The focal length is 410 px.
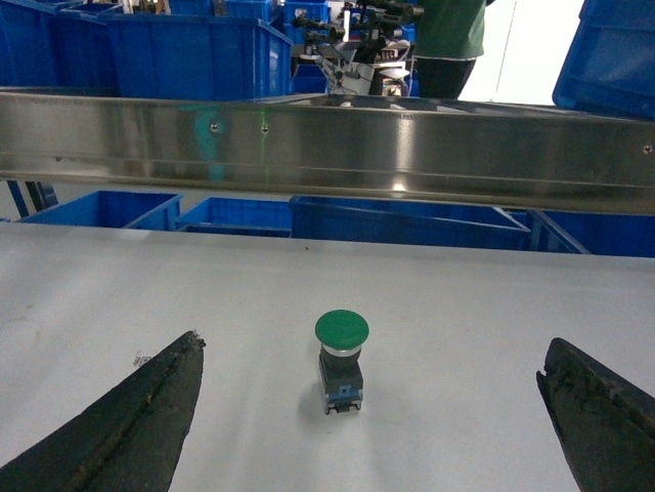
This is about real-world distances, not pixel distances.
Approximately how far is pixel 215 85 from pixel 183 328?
2.287 feet

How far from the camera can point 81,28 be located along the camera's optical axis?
2.952 ft

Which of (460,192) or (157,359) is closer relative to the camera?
(157,359)

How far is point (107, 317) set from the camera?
40.7 cm

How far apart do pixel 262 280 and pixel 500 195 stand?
0.292 metres

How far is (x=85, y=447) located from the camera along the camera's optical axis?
64 mm

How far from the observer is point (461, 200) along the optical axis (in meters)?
0.481

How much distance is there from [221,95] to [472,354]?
2.629 feet

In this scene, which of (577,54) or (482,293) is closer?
(482,293)

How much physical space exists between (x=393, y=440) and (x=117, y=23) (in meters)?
1.001

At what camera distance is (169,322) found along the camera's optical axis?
40.5 centimetres

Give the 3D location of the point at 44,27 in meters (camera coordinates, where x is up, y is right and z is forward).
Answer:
(0.467, -0.594, 0.835)

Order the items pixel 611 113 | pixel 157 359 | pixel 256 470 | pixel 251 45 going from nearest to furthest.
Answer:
pixel 157 359
pixel 256 470
pixel 611 113
pixel 251 45

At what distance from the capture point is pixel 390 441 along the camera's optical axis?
0.299 metres

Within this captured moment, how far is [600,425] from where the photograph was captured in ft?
0.264

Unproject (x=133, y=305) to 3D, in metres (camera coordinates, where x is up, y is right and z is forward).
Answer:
(-0.052, -0.209, 0.423)

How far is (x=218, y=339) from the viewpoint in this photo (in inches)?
15.13
